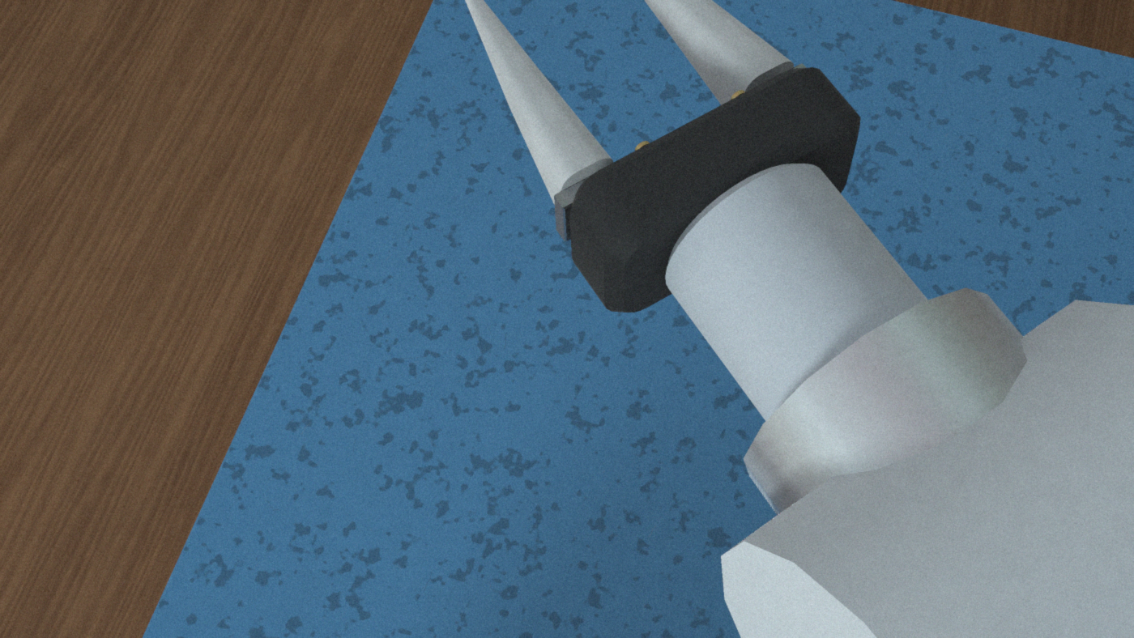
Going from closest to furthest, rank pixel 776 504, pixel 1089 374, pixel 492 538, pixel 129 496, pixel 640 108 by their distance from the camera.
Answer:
pixel 1089 374
pixel 776 504
pixel 492 538
pixel 640 108
pixel 129 496

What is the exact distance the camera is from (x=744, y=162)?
1.443ft

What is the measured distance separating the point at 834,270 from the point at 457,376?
0.388m

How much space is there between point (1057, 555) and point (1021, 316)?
1.535ft

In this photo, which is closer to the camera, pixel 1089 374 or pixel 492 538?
pixel 1089 374

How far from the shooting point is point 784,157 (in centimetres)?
44.3

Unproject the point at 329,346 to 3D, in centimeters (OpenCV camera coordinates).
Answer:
(-12.3, 1.4, 79.1)

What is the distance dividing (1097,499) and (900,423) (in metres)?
0.051

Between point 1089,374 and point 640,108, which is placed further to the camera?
point 640,108

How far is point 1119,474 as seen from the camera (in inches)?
14.33

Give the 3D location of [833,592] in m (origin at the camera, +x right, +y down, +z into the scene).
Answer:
(0.062, 0.063, 0.354)

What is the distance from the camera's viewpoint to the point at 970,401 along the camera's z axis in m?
0.386

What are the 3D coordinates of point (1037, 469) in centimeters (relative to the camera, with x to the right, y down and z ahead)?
(11.3, 3.6, 36.6)

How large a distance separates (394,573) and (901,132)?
14.73 inches

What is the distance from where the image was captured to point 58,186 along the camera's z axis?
168.7 cm

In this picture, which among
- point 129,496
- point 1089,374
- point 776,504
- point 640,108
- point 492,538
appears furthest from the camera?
point 129,496

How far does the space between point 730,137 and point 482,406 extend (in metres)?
0.356

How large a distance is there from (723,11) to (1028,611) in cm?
21.9

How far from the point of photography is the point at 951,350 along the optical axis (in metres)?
0.393

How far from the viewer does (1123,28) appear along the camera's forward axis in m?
1.803

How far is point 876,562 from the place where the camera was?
358mm

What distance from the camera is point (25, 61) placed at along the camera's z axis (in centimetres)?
177.0
